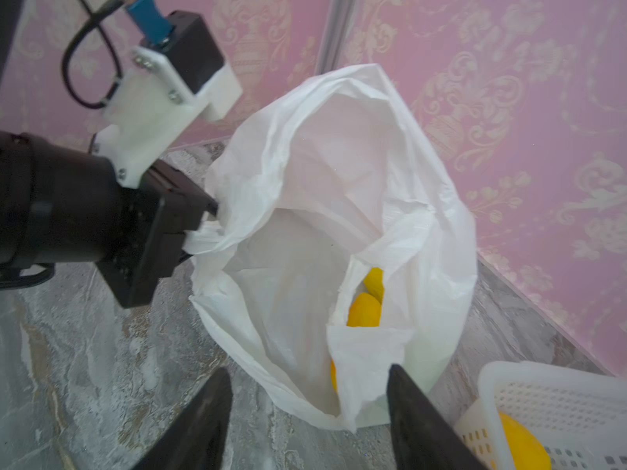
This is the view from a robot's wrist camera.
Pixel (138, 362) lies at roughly 27 cm from the camera.
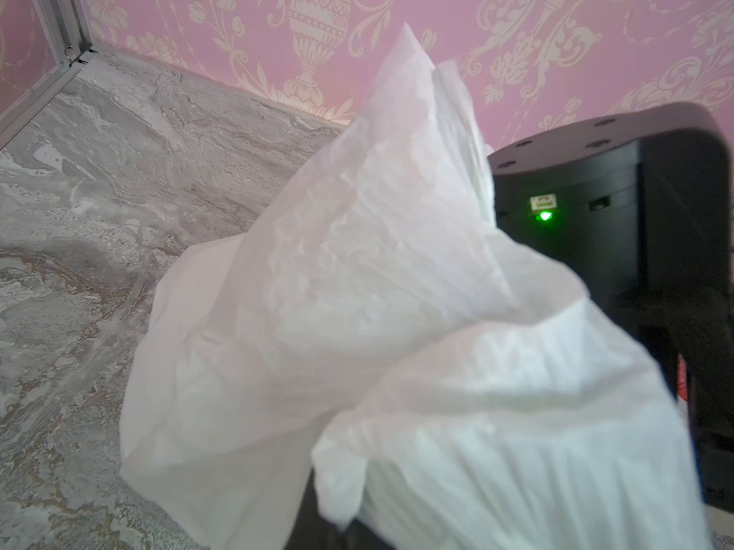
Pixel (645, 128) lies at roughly 10 cm from the camera.
